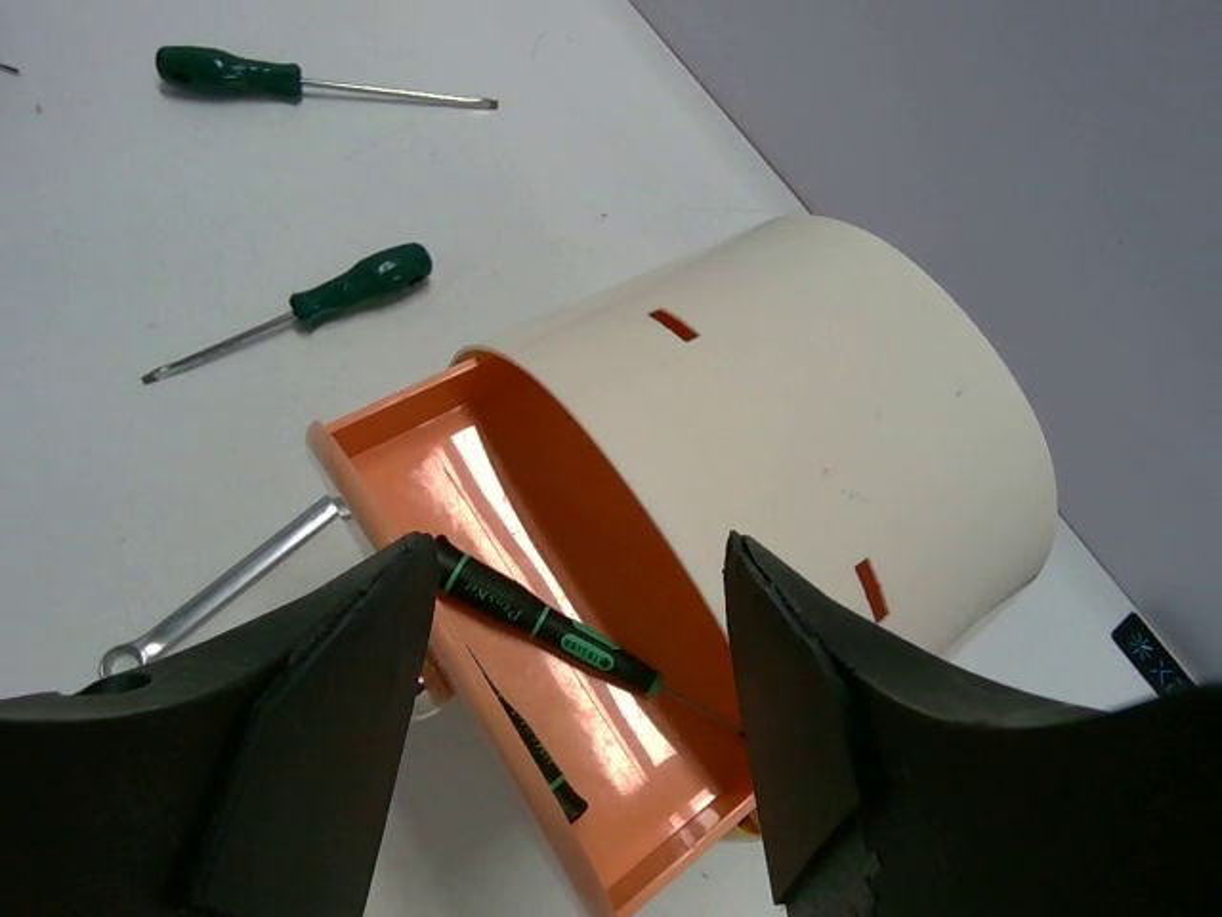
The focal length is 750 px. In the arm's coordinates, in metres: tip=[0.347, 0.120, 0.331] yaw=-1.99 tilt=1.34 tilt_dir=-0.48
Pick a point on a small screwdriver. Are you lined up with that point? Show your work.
Small screwdriver: at (482, 587)
Going straight down, the gripper lands at: (510, 674)
Offset right in the image ≈ -0.013 m
Offset up in the image ≈ 0.028 m
Image right, in the arm's axes = (cos(yaw), sin(yaw)) = (cos(-1.99), sin(-1.99)) = (-0.407, -0.913)
Image up, in the arm's axes = (-sin(yaw), cos(yaw)) = (0.913, -0.407)
Move = offset right × image right + offset up × image up = -0.013 × (-0.407, -0.913) + 0.028 × (0.913, -0.407) = (0.031, 0.000) m
Goal = tip + move = (0.347, 0.120) + (0.031, 0.000) = (0.378, 0.120) m
Distance to move = √(0.031² + 0.000²) = 0.031 m
Lined up (within 0.02 m)? 0.031 ≥ 0.02, so no
